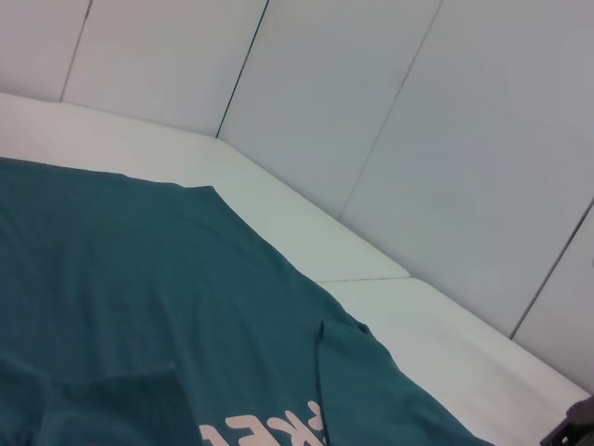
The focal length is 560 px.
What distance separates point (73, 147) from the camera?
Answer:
0.838 metres.
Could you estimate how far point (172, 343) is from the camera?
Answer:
0.485 metres.
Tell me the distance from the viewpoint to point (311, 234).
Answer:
0.950 metres.
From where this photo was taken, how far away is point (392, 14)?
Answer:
1.042 metres.
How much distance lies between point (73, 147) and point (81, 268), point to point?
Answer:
0.363 metres.
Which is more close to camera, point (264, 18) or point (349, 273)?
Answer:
Point (349, 273).
